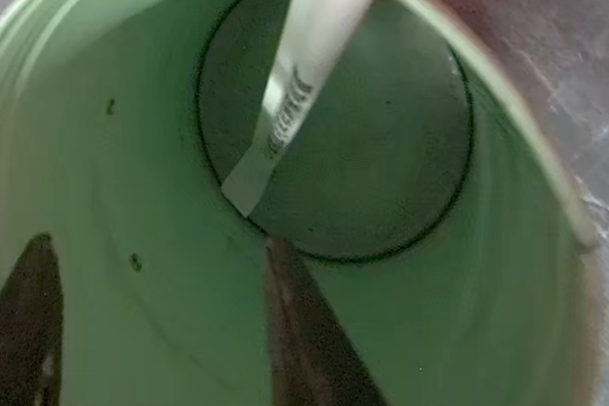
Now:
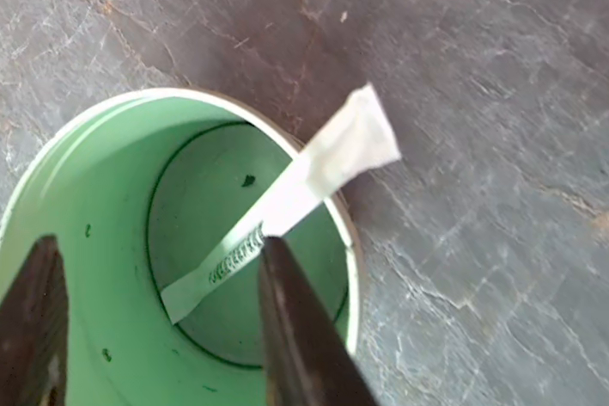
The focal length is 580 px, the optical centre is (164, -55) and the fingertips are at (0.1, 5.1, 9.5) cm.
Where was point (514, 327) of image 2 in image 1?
out of view
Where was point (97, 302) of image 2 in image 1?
[125, 195]
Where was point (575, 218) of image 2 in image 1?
out of view
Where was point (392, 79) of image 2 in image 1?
out of view
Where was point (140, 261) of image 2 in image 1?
[186, 136]
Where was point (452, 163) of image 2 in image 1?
out of view
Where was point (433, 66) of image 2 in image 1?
out of view
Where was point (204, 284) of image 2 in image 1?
[263, 162]
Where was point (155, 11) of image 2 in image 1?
out of view
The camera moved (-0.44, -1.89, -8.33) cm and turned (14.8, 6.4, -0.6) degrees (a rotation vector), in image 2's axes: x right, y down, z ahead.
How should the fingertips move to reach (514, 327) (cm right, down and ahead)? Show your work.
Match in image 1: out of view, so can't triangulate
Estimated depth ≈ 25.5 cm
Right of the camera ≈ 15.5 cm
Down from the camera ≈ 15.7 cm
From the fingertips = (right, down, depth) − fingertips = (15.5, 15.7, 25.5) − (0.1, 5.1, 9.5) = (15.4, 10.6, 16.0) cm
Between the fingers? no
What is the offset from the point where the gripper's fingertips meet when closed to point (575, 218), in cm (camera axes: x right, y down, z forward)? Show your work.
Match in image 1: out of view, so can't triangulate
Estimated depth ≈ 26.1 cm
Right of the camera ≈ 18.5 cm
Down from the camera ≈ 11.5 cm
From the fingertips = (right, down, depth) − fingertips = (18.5, 11.5, 26.1) − (0.1, 5.1, 9.5) = (18.4, 6.4, 16.6) cm
Between the fingers? no
